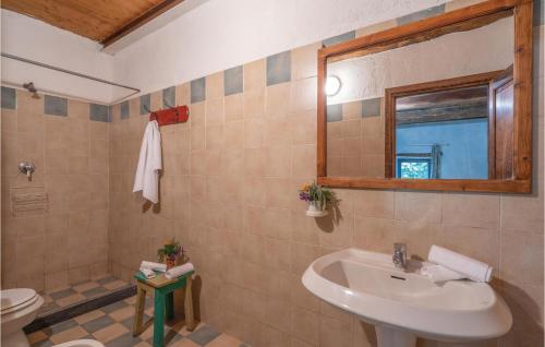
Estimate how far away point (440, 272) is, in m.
1.002
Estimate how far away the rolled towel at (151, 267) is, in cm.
185.6
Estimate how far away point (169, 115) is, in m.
2.119
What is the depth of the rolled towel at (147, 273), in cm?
181.2
